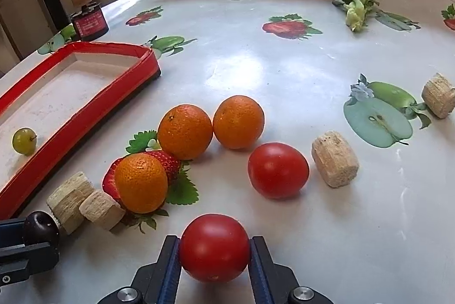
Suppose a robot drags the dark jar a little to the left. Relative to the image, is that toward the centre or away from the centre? away from the centre
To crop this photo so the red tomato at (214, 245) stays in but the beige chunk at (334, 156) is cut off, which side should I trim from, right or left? right
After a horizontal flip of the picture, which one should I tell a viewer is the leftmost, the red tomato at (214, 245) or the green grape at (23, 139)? the red tomato
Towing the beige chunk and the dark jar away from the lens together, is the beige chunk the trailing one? yes
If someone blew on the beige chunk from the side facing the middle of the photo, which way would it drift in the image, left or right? right
